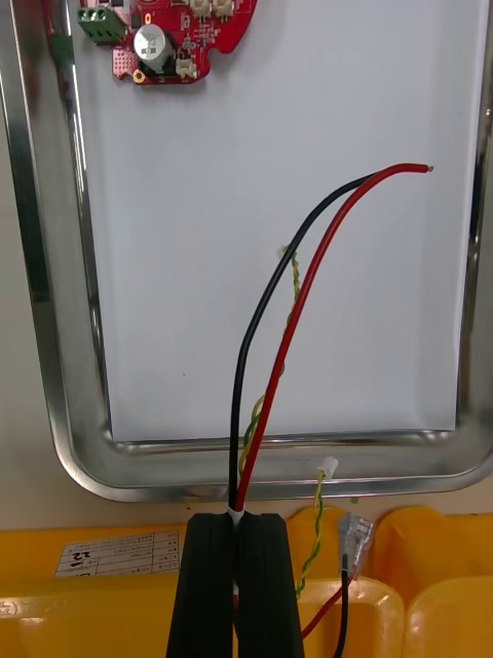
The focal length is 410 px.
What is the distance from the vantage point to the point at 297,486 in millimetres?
230

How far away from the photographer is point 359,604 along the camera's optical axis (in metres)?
0.217

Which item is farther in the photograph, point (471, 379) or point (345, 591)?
point (471, 379)

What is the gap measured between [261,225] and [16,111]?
0.128 m

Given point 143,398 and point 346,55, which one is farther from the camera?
point 143,398

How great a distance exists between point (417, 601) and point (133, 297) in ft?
0.726

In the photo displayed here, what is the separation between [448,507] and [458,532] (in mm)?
18

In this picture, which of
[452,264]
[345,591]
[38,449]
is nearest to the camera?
[345,591]

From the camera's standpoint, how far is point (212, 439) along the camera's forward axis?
0.251m

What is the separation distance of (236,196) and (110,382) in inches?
5.16

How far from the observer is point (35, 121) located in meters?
0.187

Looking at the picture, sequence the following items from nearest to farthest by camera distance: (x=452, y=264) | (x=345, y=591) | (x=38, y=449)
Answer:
1. (x=345, y=591)
2. (x=452, y=264)
3. (x=38, y=449)

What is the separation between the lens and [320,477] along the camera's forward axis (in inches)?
8.97

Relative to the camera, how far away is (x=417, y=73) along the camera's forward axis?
20.6 cm

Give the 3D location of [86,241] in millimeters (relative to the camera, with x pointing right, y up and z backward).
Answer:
(-83, 48, -223)

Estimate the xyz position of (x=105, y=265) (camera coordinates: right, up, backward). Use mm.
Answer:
(-75, 35, -228)

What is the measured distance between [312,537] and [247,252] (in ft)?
0.581

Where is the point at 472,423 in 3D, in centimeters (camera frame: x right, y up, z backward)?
(14.0, -5.6, -23.9)

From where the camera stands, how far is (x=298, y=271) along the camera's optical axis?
22.1cm

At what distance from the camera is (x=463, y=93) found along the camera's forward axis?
0.208m

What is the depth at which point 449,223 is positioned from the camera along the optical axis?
0.735 ft

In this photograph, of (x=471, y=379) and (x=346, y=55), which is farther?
(x=471, y=379)

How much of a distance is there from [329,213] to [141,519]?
22.8cm
